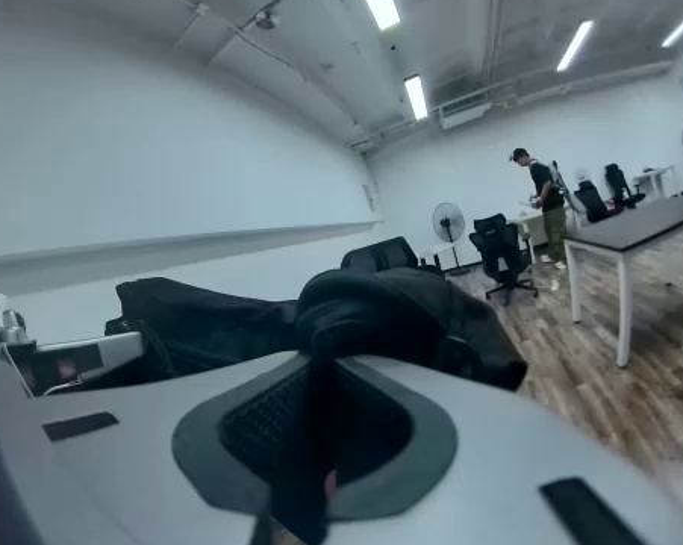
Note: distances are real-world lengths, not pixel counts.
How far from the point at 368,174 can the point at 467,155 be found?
6.490 feet

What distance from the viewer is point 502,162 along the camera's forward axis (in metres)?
3.52

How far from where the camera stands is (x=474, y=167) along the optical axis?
12.290 ft

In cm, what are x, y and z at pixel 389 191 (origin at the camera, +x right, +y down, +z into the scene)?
(101.8, -164.4, 447.7)

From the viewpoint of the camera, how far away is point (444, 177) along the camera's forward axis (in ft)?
13.15

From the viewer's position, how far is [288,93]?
7.071 ft

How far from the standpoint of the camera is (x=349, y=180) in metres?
3.44

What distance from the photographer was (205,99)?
1305 millimetres

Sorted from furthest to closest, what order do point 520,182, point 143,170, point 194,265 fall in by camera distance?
point 520,182
point 194,265
point 143,170

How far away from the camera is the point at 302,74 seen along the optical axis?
1.81 m

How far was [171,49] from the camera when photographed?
3.310 feet

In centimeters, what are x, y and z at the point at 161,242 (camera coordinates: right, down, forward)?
(-104.7, -14.7, 109.3)

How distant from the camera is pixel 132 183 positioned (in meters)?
0.87

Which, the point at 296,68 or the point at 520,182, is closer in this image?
the point at 296,68

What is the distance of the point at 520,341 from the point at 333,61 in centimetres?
341.6

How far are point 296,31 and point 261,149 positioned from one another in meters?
1.30

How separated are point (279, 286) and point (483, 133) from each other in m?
4.52

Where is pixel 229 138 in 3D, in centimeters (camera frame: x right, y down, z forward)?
(-89.1, -106.2, 150.1)

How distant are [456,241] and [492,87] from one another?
271.6 cm

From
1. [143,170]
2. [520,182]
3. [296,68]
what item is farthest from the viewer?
[520,182]

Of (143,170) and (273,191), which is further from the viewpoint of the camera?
(273,191)

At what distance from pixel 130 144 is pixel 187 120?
1.620ft
